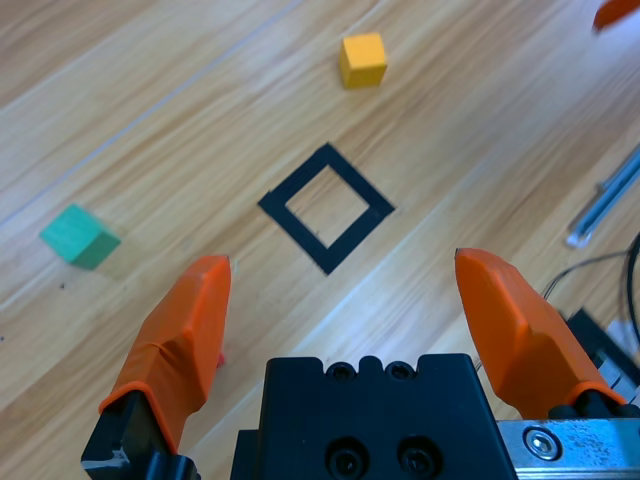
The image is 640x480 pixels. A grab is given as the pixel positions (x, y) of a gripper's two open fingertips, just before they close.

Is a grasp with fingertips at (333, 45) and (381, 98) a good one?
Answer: Yes

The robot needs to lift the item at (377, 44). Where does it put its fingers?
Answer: [[330, 60], [391, 74]]

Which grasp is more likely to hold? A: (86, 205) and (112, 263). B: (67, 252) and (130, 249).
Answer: A

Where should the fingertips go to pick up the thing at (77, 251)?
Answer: [[56, 270], [119, 211]]

